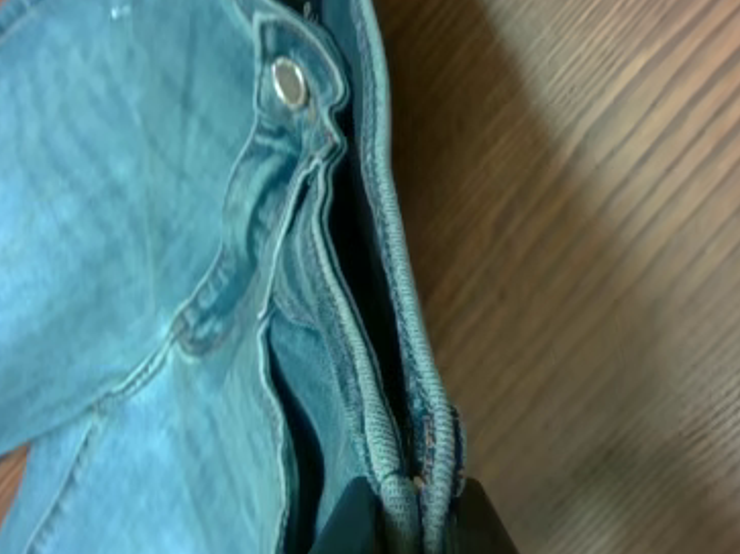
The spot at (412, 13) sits 29.7 cm from the camera.
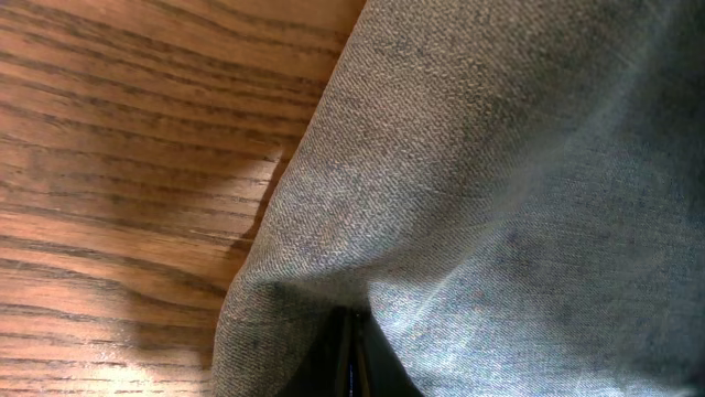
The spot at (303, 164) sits 8.0 cm from the camera.
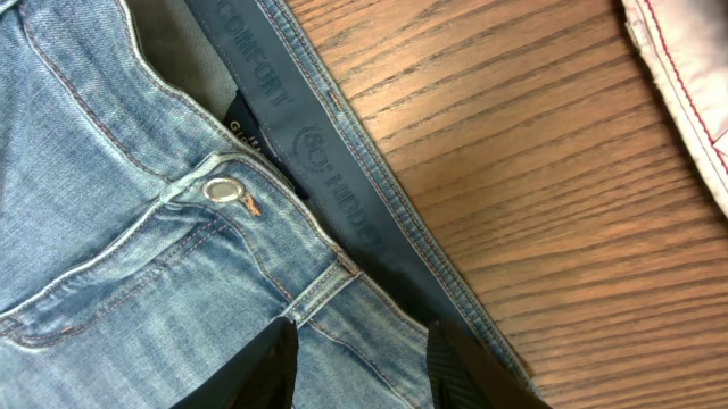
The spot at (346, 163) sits 17.4 cm from the camera.
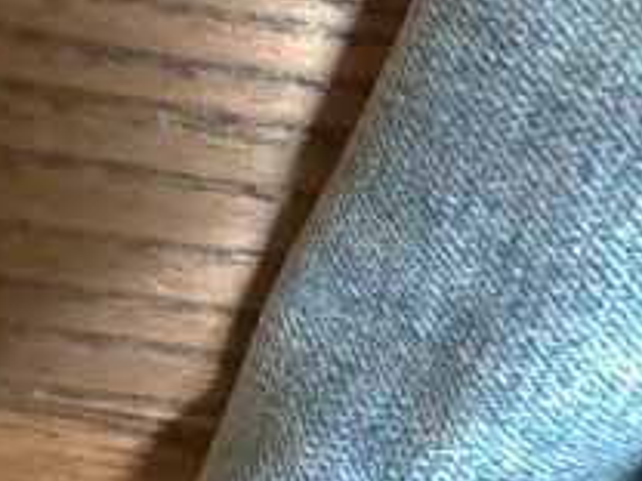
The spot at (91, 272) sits 8.5 cm from the camera.
